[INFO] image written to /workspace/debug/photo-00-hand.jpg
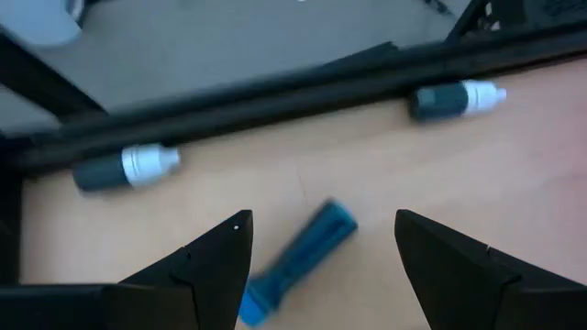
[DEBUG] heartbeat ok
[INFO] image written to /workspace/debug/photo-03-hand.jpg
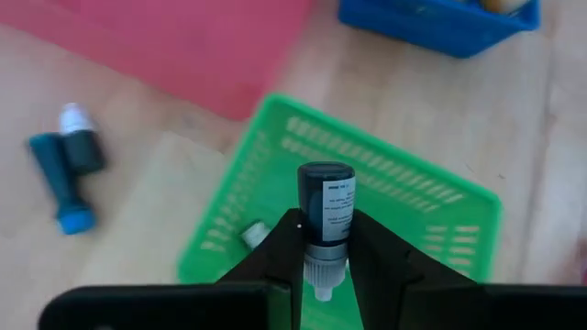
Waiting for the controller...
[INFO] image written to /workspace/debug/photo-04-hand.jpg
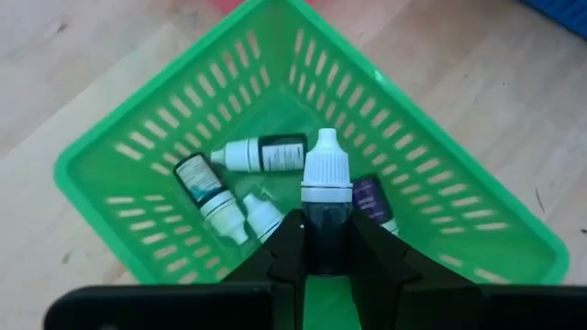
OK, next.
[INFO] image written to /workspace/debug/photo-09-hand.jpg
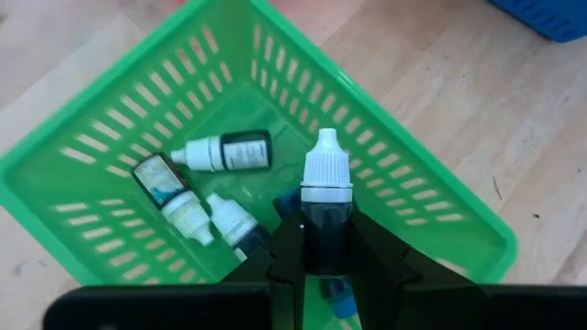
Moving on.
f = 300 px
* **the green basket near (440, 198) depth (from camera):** 12.0 cm
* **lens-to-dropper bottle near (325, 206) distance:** 9.4 cm
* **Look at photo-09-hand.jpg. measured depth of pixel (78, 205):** 11.7 cm
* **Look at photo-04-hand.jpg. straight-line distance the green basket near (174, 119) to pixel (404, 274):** 11.0 cm
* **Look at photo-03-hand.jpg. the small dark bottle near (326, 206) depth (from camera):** 9.1 cm
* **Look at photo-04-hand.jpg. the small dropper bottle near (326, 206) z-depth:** 9.4 cm
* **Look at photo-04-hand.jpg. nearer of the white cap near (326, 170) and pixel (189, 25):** the white cap near (326, 170)
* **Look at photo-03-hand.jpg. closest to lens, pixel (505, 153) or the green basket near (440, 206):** the green basket near (440, 206)
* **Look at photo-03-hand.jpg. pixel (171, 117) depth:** 21.8 cm
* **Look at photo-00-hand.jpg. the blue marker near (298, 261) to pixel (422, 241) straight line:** 6.1 cm
